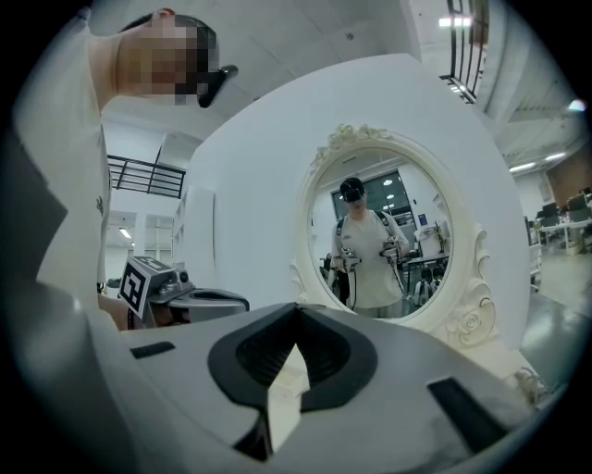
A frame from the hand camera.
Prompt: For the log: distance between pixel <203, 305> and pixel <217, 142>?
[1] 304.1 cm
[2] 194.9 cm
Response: 2

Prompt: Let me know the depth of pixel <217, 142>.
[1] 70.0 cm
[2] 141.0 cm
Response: 2

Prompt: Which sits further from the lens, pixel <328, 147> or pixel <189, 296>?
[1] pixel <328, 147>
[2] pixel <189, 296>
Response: 1

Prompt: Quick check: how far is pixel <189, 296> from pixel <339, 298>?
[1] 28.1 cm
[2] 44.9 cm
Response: 2

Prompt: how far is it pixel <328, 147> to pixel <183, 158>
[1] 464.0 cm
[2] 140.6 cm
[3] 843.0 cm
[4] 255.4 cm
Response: 1

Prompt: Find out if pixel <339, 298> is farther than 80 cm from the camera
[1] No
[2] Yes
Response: 1

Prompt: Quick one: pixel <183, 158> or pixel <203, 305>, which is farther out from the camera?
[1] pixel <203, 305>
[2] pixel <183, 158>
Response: 2

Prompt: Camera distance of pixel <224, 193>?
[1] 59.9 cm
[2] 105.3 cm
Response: 2

